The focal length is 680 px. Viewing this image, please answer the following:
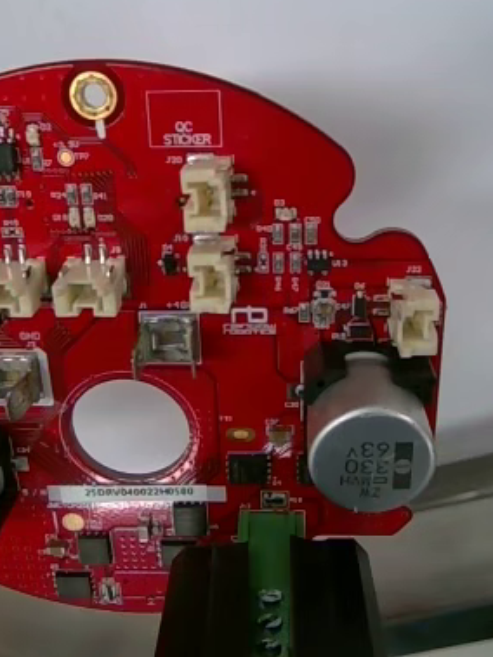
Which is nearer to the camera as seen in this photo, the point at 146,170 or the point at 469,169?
the point at 146,170

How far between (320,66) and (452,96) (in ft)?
0.089

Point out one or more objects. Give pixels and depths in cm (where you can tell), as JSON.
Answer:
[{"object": "round red circuit board", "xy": [136, 344], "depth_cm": 10.8}, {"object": "green terminal block", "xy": [273, 529]}]

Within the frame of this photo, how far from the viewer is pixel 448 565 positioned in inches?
6.18

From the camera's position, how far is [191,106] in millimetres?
91

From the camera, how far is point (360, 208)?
0.140 m

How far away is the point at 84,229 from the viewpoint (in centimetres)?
10.0

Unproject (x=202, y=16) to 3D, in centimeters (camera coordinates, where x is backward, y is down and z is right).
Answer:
(-12.4, -5.9, -0.9)

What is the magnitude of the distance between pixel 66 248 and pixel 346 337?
4.4cm

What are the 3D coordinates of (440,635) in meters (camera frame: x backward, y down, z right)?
(-0.153, 0.065, 0.042)

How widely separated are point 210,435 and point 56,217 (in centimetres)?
4.3

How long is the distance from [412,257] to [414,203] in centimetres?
4.3

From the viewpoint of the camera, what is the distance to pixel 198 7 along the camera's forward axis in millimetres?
123

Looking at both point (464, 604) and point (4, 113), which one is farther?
point (464, 604)

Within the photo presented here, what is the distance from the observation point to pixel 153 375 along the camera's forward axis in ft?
0.362

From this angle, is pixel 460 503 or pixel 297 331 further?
pixel 460 503

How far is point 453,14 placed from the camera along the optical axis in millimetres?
123

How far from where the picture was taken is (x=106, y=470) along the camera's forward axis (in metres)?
0.119
